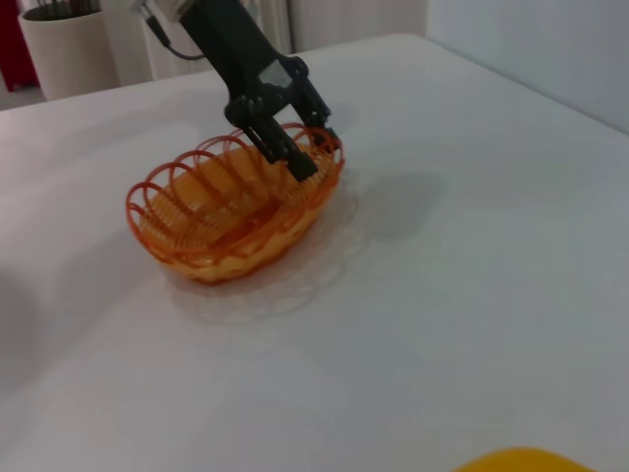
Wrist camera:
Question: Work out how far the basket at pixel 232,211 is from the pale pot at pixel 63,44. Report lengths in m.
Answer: 1.617

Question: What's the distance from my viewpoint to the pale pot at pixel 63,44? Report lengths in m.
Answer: 1.803

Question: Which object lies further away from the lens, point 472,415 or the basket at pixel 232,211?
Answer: basket at pixel 232,211

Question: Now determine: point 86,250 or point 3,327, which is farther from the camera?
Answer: point 86,250

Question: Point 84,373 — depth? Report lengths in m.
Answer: 0.332

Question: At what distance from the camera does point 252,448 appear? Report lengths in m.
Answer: 0.282

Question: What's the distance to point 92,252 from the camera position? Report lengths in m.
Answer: 0.431

